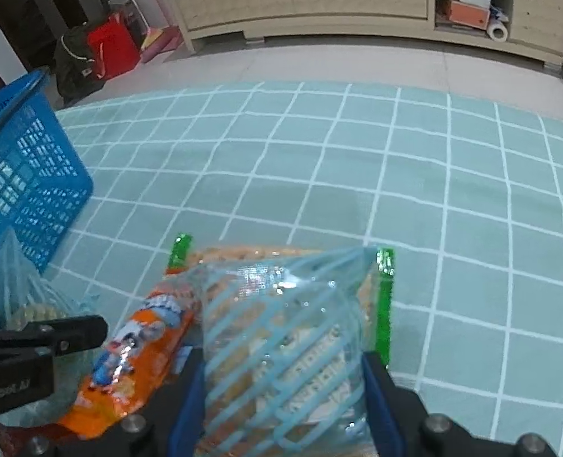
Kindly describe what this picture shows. A gripper is positioned around a striped plastic bag above a surface covered with a checked cloth, with packaged goods and a basket nearby and wooden furniture in the background.
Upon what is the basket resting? On the checked cloth.
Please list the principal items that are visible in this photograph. Visible are a blue plastic basket, clear bags with blue stripes, an orange package, a checked cloth, a red bag-like item, a wooden cabinet and parts of a gripper.
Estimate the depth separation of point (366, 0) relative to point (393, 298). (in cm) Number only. 92.9
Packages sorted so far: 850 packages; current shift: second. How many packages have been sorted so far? A total of 850 packages have been sorted so far.
